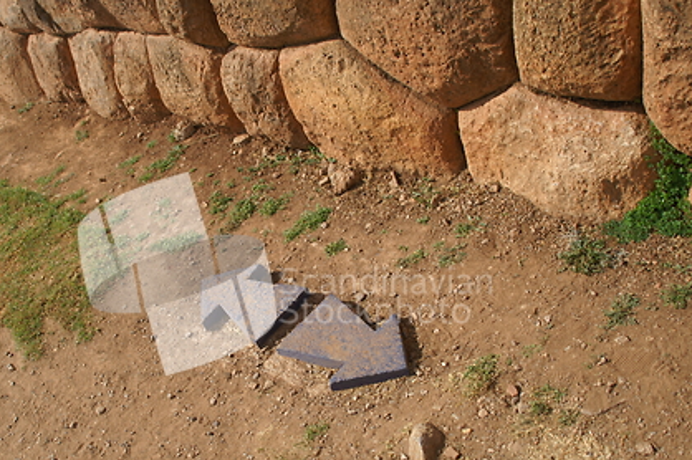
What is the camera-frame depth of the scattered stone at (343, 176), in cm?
533.2
